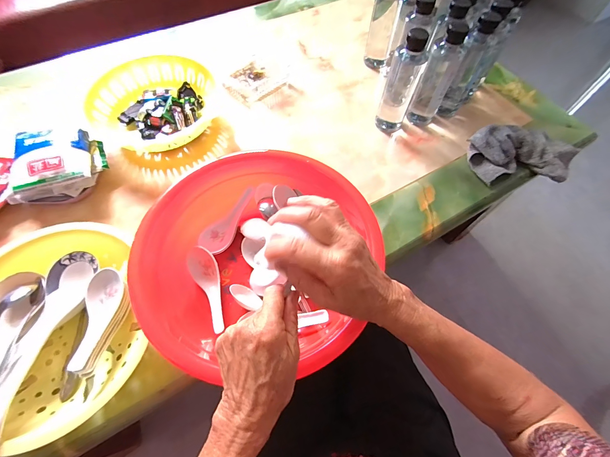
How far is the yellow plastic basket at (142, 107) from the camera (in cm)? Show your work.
Edge pixels: (83, 107), (214, 107)
Real size parallel to the image plane ≈ 25.2 cm
Apparent size = 214 - 83 = 131 px
Focal length ≈ 290 px
Depth = focal length × real size / apparent size = 290 × 25.2 / 131 = 55.8 cm
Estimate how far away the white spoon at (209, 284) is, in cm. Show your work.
Edge pixels: (191, 249), (224, 328)
Real size parallel to the image plane ≈ 12.1 cm
Apparent size = √((224 - 191)² + (328 - 249)²) = 86 px
Depth = focal length × real size / apparent size = 290 × 12.1 / 86 = 40.8 cm
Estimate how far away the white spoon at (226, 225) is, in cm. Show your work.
Edge pixels: (197, 244), (253, 192)
Real size parallel to the image plane ≈ 11.9 cm
Apparent size = √((253 - 197)² + (244 - 192)²) = 76 px
Depth = focal length × real size / apparent size = 290 × 11.9 / 76 = 45.4 cm
